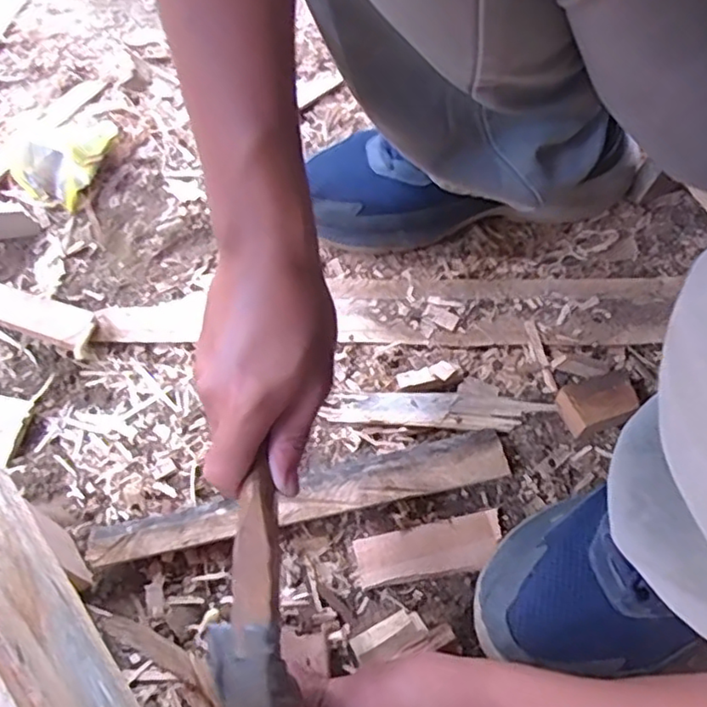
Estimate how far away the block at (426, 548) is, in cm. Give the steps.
Endpoints: (355, 570), (501, 537)
Physical span ~ 10.2 cm
Span in pixels = sqrt((501 - 355)**2 + (570 - 537)**2) = 150 px
Focal length ~ 630 px
Distance = focal length * physical span / span in pixels = 630 * 10.2 / 150 = 42.8 cm
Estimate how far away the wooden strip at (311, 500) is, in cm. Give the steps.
Endpoints: (86, 549), (505, 452)
Physical span ~ 29.6 cm
Span in pixels = sqrt((505 - 86)**2 + (549 - 452)**2) = 430 px
Distance = focal length * physical span / span in pixels = 630 * 29.6 / 430 = 43.4 cm
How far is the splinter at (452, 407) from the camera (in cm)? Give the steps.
Endpoints: (326, 401), (554, 411)
Physical span ~ 17.2 cm
Span in pixels = sqrt((554 - 326)**2 + (411 - 401)**2) = 228 px
Distance = focal length * physical span / span in pixels = 630 * 17.2 / 228 = 47.5 cm
